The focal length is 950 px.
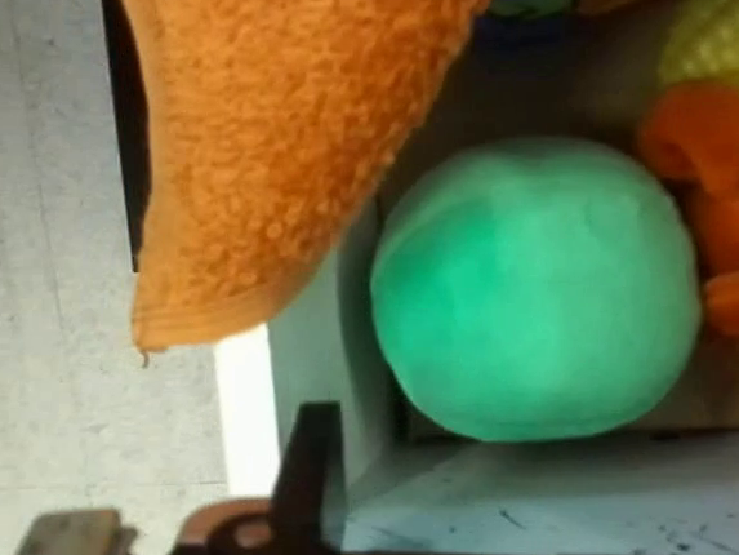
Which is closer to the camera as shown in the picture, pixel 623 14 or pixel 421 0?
pixel 421 0

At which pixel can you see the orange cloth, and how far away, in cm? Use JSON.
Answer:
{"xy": [301, 93], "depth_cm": 13.5}

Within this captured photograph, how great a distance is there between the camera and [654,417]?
219 mm

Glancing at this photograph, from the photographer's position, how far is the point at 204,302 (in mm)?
151

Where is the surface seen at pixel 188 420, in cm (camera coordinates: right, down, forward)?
(-15.5, 12.4, 82.8)

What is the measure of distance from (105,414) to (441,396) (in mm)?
712

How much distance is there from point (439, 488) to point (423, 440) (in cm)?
4.0

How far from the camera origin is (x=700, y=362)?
0.697 feet

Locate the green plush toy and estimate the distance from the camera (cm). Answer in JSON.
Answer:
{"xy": [537, 288], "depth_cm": 17.4}

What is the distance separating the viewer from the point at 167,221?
5.84 inches

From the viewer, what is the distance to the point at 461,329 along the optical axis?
0.183 metres

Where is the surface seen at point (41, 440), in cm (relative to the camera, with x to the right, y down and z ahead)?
(-29.3, 14.8, 87.5)

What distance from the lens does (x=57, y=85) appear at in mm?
832

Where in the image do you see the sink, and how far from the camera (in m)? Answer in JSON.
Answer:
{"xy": [582, 506], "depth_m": 0.176}

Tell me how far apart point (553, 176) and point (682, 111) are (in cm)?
3.2

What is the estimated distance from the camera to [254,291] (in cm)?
15.1

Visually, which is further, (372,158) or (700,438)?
(700,438)

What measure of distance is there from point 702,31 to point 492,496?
10.8cm

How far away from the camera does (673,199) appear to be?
0.195m

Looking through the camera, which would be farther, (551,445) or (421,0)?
(551,445)
